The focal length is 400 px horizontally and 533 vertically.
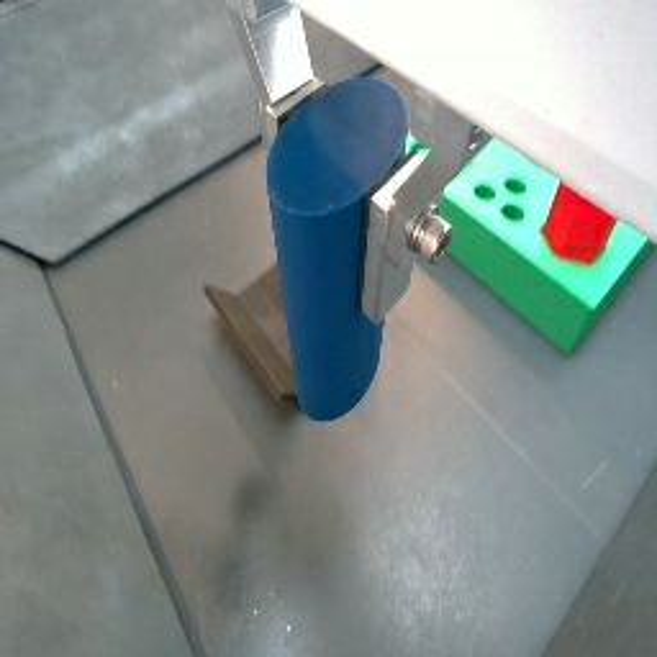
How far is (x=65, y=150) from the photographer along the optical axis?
0.456m

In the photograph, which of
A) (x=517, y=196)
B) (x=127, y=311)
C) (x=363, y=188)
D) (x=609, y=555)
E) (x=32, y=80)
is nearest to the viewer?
(x=363, y=188)

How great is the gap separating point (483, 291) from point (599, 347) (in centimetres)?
10.4

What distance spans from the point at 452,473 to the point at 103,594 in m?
0.249

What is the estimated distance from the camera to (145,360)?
0.380 m

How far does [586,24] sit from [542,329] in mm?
345

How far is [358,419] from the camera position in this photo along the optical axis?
336 millimetres

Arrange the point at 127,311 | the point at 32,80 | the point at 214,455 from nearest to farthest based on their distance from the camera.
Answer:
the point at 214,455 → the point at 127,311 → the point at 32,80

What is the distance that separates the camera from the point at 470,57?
0.070 m

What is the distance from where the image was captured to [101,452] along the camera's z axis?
319 millimetres

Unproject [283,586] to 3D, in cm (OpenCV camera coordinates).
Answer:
(-2.6, 13.5, 27.8)

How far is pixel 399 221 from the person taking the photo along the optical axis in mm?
106

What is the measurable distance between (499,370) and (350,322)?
256 mm

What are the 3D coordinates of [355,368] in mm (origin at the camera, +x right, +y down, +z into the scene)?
(14, 12, 162)

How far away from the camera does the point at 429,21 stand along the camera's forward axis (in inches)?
2.89

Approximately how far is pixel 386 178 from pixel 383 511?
0.769 feet

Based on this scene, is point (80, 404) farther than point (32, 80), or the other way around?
point (32, 80)

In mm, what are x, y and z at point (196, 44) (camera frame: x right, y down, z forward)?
(-161, -275, 512)

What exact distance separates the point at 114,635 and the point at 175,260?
0.288 m

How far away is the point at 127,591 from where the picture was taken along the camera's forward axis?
0.840 feet

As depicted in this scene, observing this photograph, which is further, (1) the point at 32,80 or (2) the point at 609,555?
(1) the point at 32,80

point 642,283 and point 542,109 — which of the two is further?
point 642,283

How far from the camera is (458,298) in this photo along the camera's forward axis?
0.391m
